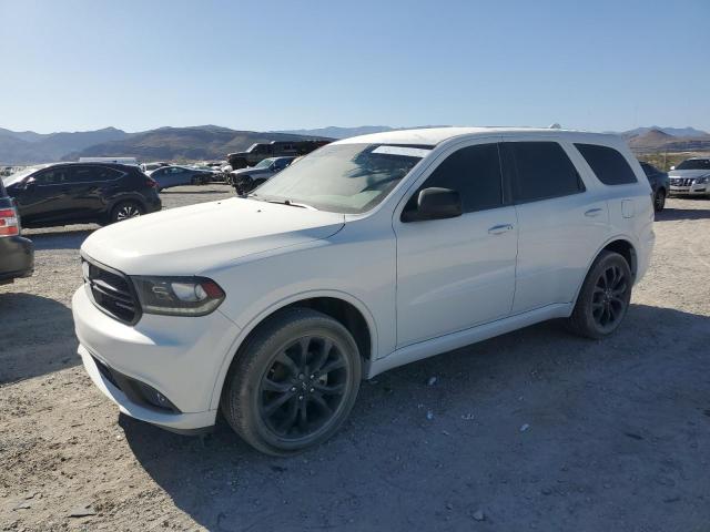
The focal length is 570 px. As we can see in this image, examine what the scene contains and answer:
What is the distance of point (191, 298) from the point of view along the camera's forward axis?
2834 millimetres

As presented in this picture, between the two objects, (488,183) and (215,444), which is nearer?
(215,444)

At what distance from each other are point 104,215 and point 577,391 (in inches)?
430

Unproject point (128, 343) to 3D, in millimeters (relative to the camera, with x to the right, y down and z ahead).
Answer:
(-1162, 395, 2898)

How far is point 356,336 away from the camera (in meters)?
3.58

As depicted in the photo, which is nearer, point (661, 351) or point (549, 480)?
point (549, 480)

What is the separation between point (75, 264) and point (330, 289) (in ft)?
22.6

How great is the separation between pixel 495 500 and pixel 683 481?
106 cm

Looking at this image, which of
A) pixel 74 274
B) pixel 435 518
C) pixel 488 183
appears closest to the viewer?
pixel 435 518

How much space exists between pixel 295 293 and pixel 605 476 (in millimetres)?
1961

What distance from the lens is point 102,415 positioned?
375cm

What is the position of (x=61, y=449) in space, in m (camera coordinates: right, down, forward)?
(-1.74, 1.09, 3.35)

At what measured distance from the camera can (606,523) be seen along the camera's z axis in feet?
8.86

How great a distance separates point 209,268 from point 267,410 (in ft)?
2.88

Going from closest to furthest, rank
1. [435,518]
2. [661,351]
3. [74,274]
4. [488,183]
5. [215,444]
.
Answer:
[435,518] < [215,444] < [488,183] < [661,351] < [74,274]

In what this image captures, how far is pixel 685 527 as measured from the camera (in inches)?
105

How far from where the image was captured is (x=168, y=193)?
28.8 metres

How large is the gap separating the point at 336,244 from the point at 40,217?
10570 mm

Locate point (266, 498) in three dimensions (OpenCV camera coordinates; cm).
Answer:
(-45, 120, 291)

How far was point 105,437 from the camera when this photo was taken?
3486 millimetres

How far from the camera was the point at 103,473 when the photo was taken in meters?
3.11

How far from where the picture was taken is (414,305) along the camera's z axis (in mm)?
3607
